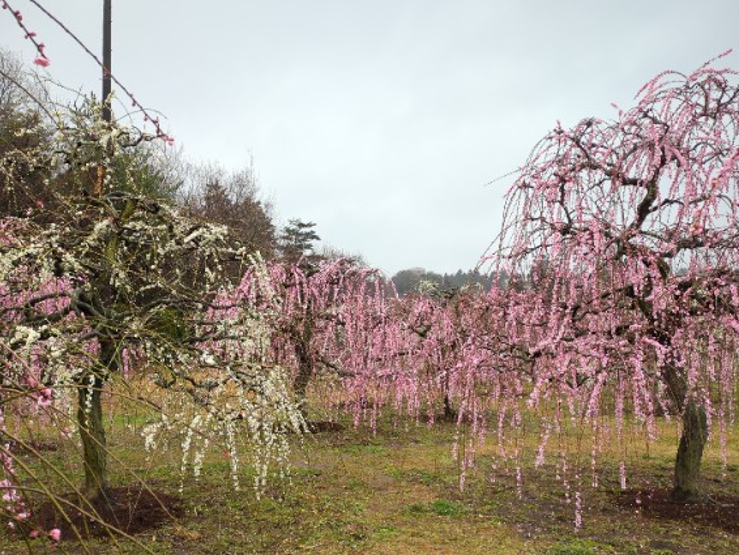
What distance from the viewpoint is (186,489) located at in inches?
263

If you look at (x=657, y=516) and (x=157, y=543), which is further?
(x=657, y=516)

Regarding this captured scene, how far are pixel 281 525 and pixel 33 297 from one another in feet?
9.92

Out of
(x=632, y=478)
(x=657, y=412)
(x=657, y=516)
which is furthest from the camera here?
(x=657, y=412)

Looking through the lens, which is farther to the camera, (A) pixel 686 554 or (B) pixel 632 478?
(B) pixel 632 478

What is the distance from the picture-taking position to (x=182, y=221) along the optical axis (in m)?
4.94

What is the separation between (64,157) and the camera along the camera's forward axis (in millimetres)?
5834

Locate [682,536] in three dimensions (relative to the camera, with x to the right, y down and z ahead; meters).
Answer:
(2.84, 2.36, 5.60)

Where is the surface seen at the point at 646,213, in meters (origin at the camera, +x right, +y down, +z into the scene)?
(2.69, -0.62, 5.93)

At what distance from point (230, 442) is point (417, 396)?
21.7ft

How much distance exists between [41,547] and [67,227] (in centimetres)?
259

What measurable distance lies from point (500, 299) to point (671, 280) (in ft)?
4.55

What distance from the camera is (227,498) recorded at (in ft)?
21.1

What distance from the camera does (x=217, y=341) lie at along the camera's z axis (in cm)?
495

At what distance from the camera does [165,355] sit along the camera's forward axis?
4137 mm

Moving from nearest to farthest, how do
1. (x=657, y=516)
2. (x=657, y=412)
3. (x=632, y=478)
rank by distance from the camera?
1. (x=657, y=516)
2. (x=632, y=478)
3. (x=657, y=412)

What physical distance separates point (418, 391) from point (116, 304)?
629 centimetres

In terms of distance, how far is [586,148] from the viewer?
17.0ft

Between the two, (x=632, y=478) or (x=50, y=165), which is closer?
(x=50, y=165)

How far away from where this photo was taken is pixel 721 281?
4861 millimetres

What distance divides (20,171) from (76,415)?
12.3 feet

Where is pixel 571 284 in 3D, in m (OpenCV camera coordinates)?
(1.42, 0.05, 4.28)

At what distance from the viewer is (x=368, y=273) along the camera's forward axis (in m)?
10.3
